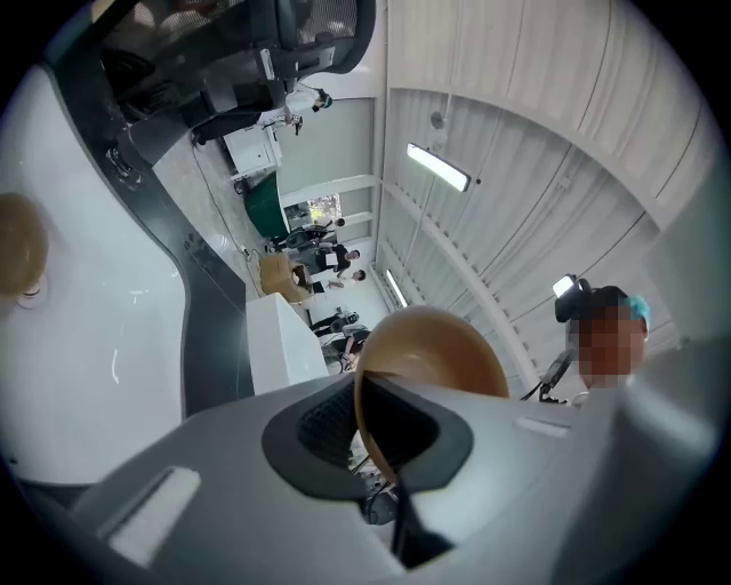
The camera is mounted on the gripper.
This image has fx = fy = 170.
Q: What's the as-the-crow-flies distance from the point at (497,337) to the point at (305,287), in m? Leave out the unit.
A: 3.03
Q: dist the point at (493,245) to the point at (286,165), in m? Leave out the unit.
A: 3.65
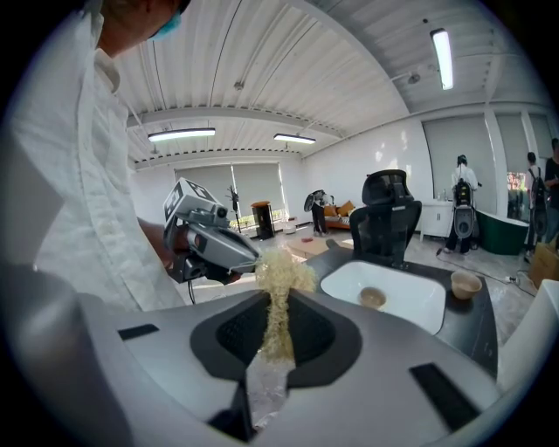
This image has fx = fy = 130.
Q: What's the as-the-crow-flies distance from the point at (320,113) to the point at (353,141), in m? Leave out the unit.
A: 1.44
Q: dist the point at (185,244) to the point at (276,149), in m? Leave out the unit.
A: 4.78
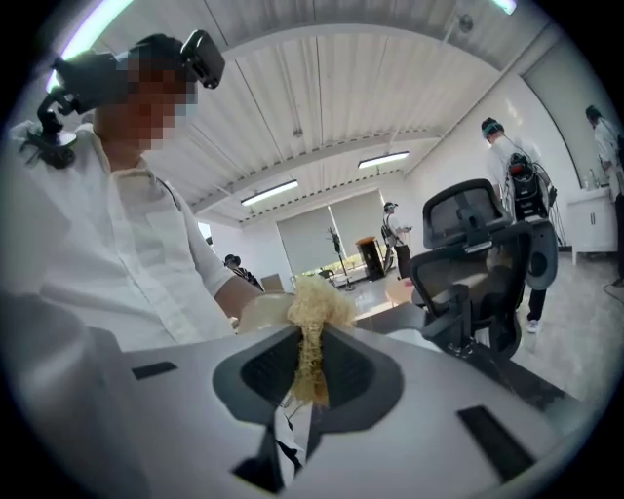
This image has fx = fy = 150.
Q: What's the as-the-crow-flies distance from the point at (267,170) to the point at (205,145), in m? Leave out the unit.
A: 1.15
Q: dist the point at (322,145) to the point at (427,295), in m? Leave out the unit.
A: 2.68
